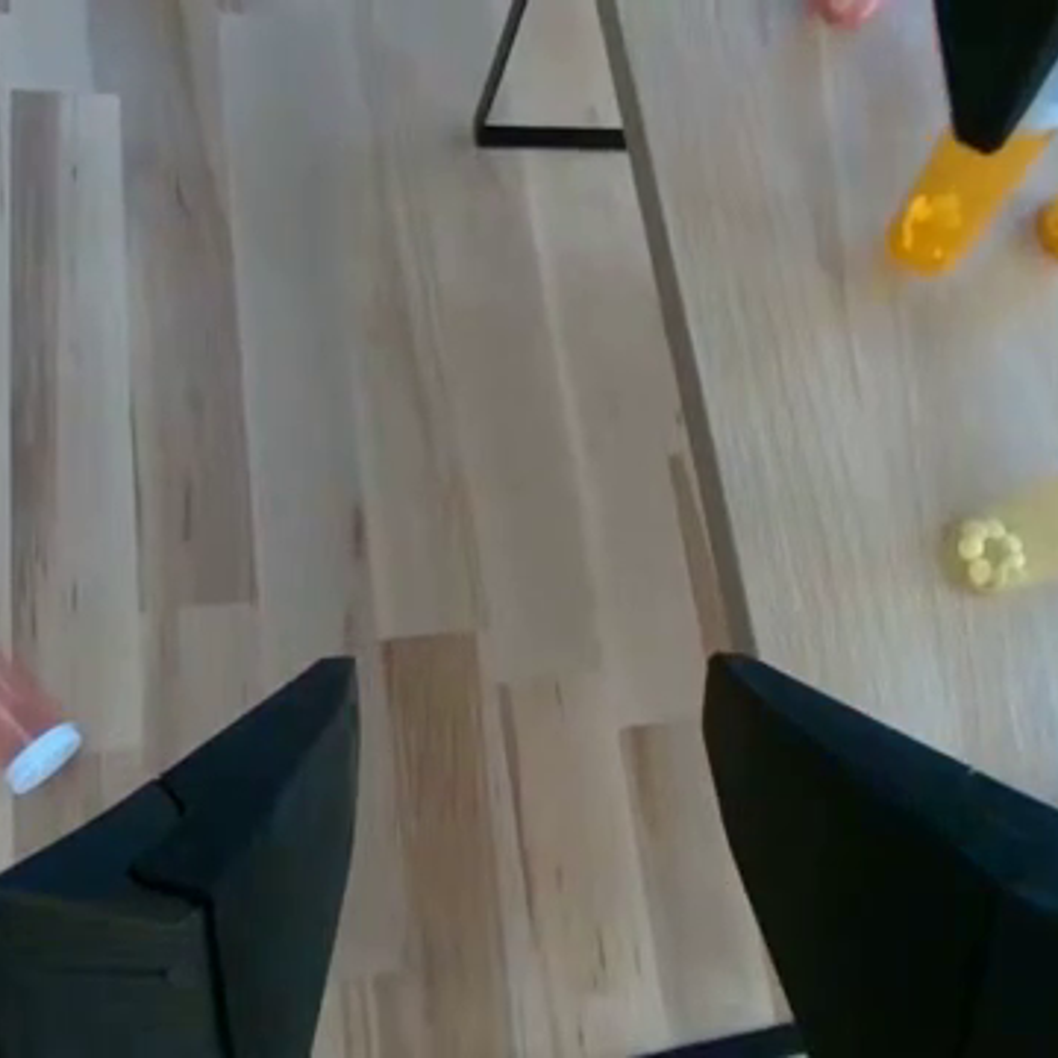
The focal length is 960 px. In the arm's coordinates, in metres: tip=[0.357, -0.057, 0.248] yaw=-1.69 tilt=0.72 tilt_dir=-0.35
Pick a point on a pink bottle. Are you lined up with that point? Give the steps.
Pink bottle: at (16, 724)
Going straight down, the gripper lands at: (346, 811)
Error right in the image ≈ -0.116 m
Error up in the image ≈ 0.026 m
Image right, in the arm's axes = (cos(yaw), sin(yaw)) = (cos(-1.69), sin(-1.69)) = (-0.119, -0.993)
Image up, in the arm's axes = (-sin(yaw), cos(yaw)) = (0.993, -0.119)
Move = error right × image right + error up × image up = -0.116 × (-0.119, -0.993) + 0.026 × (0.993, -0.119) = (0.040, 0.112) m
Target = tip + move = (0.357, -0.057) + (0.040, 0.112) = (0.397, 0.055) m
Length of the move = √(0.040² + 0.112²) = 0.119 m
Lined up (within 0.02 m)? 0.119 ≥ 0.02, so no
